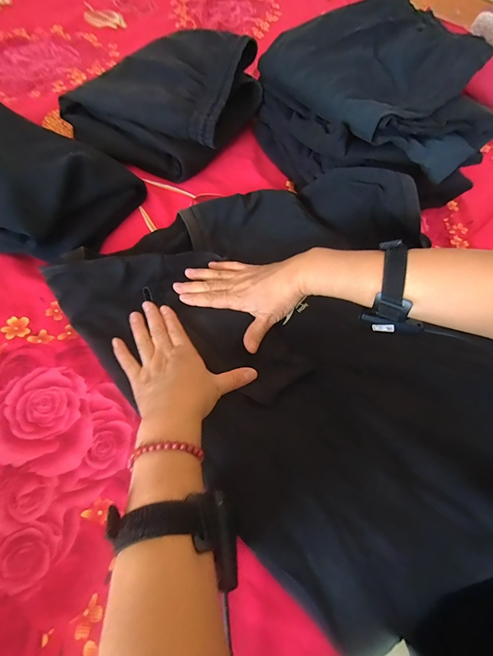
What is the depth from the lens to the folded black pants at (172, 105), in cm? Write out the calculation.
Edge pixels: (58, 101), (260, 101)
True size across the line of sight ≈ 36.4 cm
Apparent size = 260 − 58 = 202 px
Focal length ≈ 310 px
Depth = focal length × true size ÷ apparent size = 310 × 36.4 ÷ 202 = 55.9 cm
